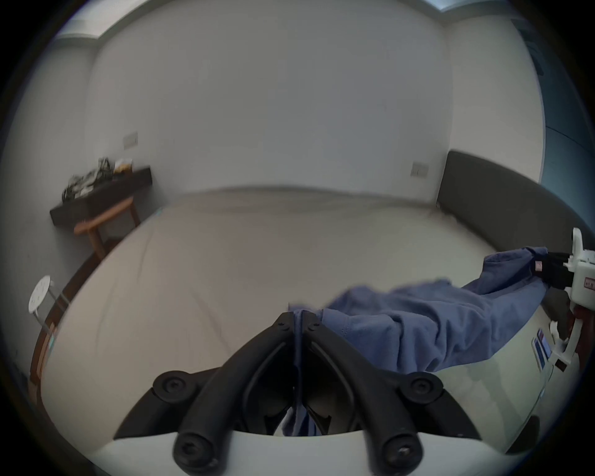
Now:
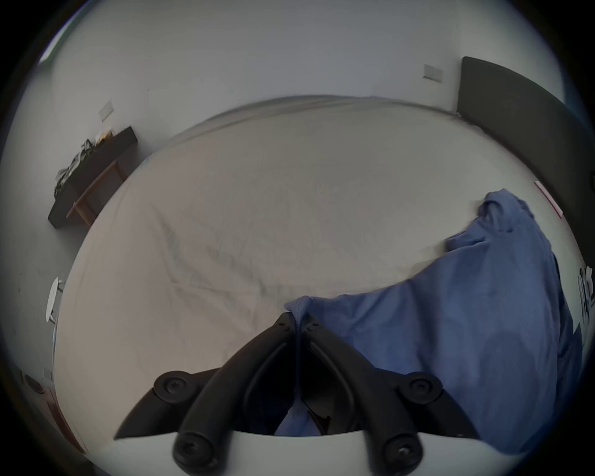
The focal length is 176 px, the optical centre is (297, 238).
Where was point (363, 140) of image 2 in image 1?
[348, 267]
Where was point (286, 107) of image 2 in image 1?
[292, 207]
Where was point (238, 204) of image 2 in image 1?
[262, 316]
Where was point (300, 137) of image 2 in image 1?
[303, 257]
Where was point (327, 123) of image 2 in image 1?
[324, 241]
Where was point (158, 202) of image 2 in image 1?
[190, 286]
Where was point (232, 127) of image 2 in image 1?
[247, 219]
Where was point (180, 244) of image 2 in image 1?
[222, 335]
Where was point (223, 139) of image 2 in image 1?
[240, 233]
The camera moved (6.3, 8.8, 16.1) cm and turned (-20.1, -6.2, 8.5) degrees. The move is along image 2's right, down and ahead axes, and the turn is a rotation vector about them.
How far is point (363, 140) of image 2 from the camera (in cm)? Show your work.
Match in image 1: (348, 267)
Lens distortion: too large to triangulate
Depth by eye ≈ 30.7 cm
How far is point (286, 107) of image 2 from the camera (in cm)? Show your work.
Match in image 1: (292, 207)
Lens distortion: too large to triangulate
Depth by eye ≈ 57.3 cm
